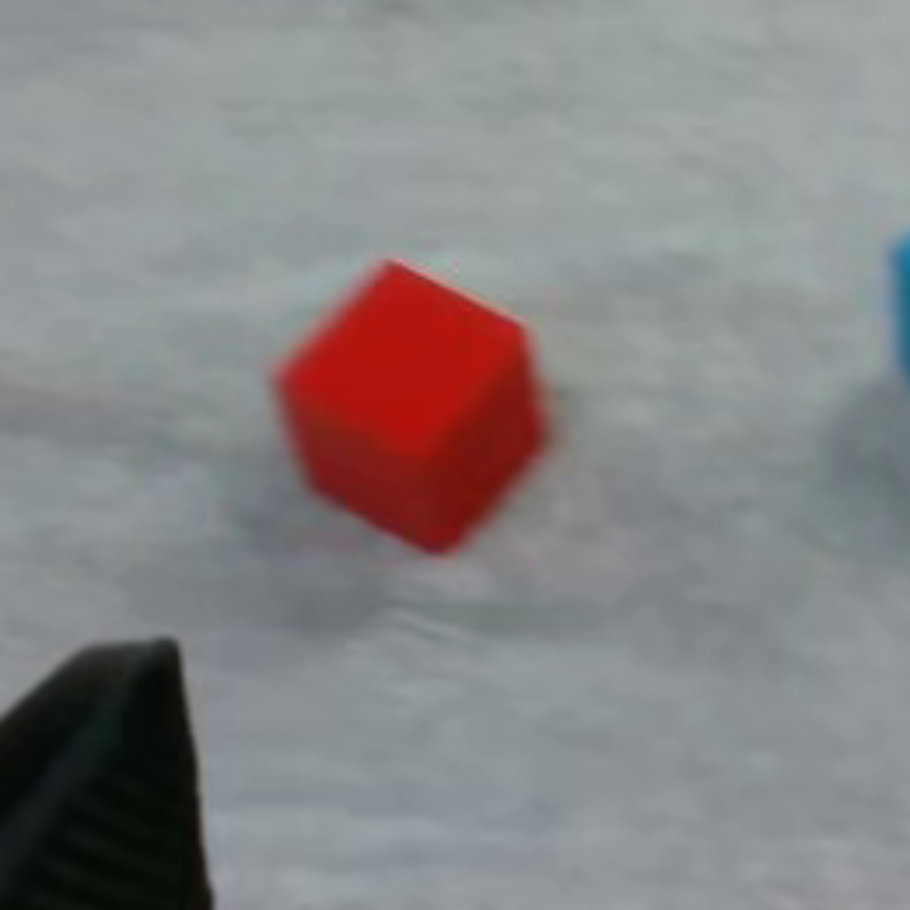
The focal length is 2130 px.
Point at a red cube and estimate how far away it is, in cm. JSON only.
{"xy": [411, 400], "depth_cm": 42.6}
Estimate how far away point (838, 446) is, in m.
0.455
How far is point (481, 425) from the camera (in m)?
0.433
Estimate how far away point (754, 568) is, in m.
0.438
